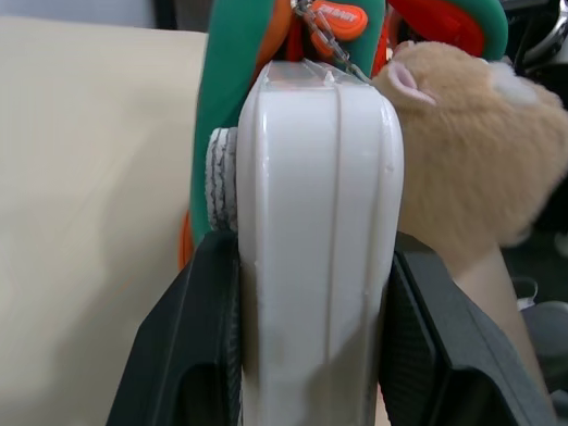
Find the distance between the spot at <177, 304> and the camera. No need to be exact. Don't use digits.

Six centimetres.

I'd like the distance from the camera to the spot at <422, 278>. No need to be exact. Don't use digits.

Seven centimetres.

I want to know how far the spot at <241, 243> is from the camera. No need to be exact. Don't use digits.

Seven centimetres.

